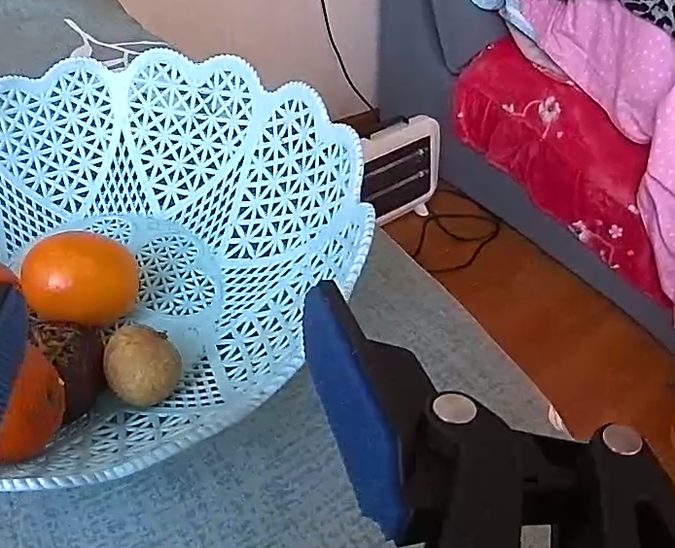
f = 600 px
[request] Camera distance of point (61,419)?
[reply] From where the picture was taken, point (61,419) is about 16.1 centimeters away.
[request] Camera distance of point (64,262)?
[reply] From where the picture was taken, point (64,262) is about 19.1 centimeters away.
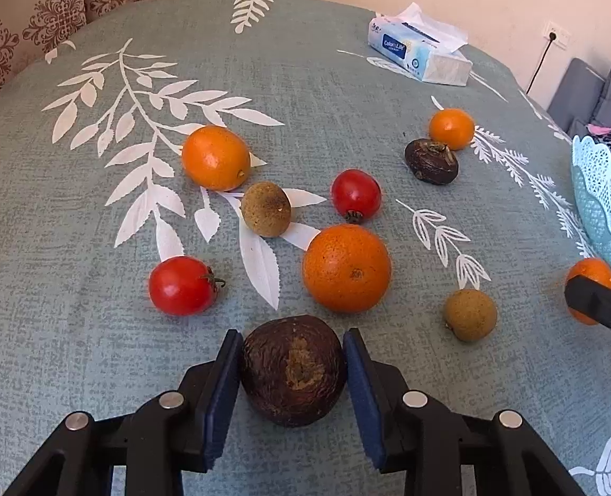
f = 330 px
[request] Camera distance of point (244,236)?
[reply] From where the picture was taken, point (244,236) is about 16.2 centimeters away.
[request] Camera distance of point (444,265)?
[reply] From where the picture was taken, point (444,265) is about 17.7 centimeters away.
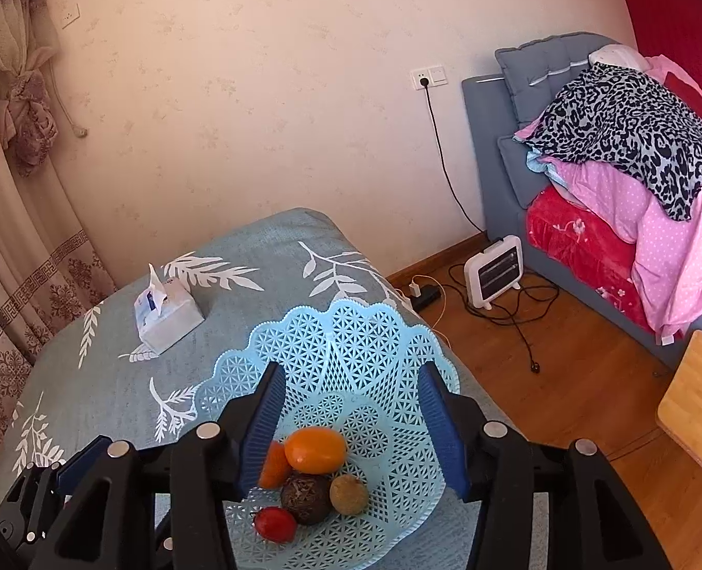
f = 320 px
[request] Camera distance of point (460,31)?
[reply] From where the picture was taken, point (460,31) is about 103.8 centimeters away.
[request] Camera distance of point (533,326)?
[reply] From where the picture was taken, point (533,326) is about 109.2 centimeters away.
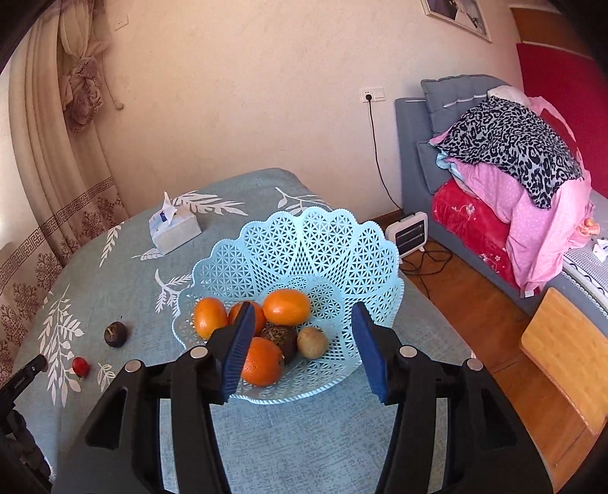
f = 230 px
[request] Camera distance of point (310,414)?
[reply] From where the picture was taken, point (310,414) is about 14.6 centimeters away.
[request] Camera distance of point (333,179)?
[reply] From where the picture was taken, point (333,179) is about 133.5 centimeters away.
